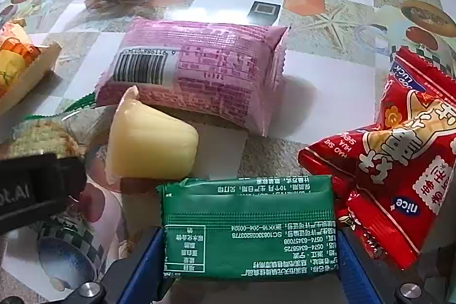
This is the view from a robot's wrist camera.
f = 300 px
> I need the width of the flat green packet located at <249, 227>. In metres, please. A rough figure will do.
0.04 m
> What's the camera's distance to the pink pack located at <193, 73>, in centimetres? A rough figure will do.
13 cm
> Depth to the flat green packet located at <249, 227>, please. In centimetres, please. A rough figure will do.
11 cm
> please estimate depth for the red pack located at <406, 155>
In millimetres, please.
105 mm
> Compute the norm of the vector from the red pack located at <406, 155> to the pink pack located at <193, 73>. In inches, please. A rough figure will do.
4 in
